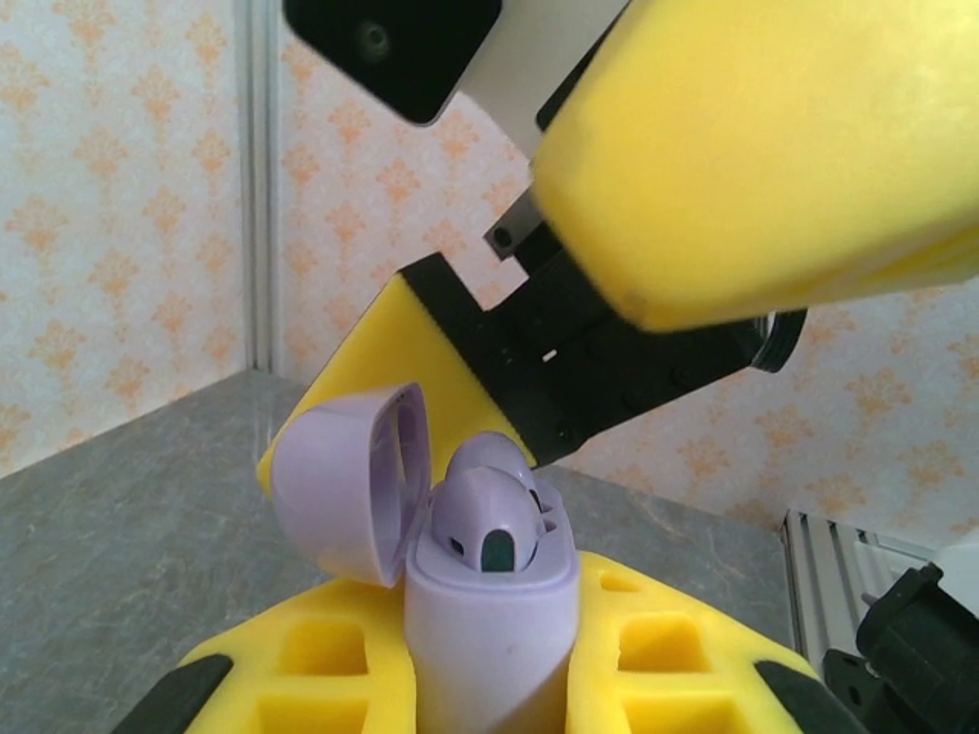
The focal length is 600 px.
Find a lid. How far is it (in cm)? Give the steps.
Position in the image: (352, 467)
Edges: (351, 396), (351, 577)
Apparent size = 577 − 396 = 181 px
Actual size ≈ 2.0 cm
Distance from the camera = focal length × actual size ÷ apparent size = 600 × 2.0 ÷ 181 = 6.6 cm
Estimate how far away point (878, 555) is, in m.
0.614
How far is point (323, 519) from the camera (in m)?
0.063
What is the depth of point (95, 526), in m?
0.516
